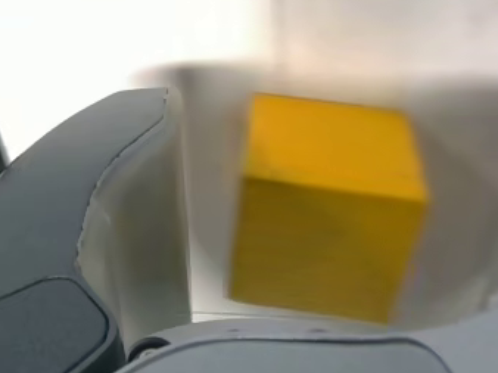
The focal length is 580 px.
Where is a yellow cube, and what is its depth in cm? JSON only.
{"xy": [330, 205], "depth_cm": 12.6}
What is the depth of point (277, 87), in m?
0.157
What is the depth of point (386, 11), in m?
0.141
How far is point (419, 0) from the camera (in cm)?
13.8
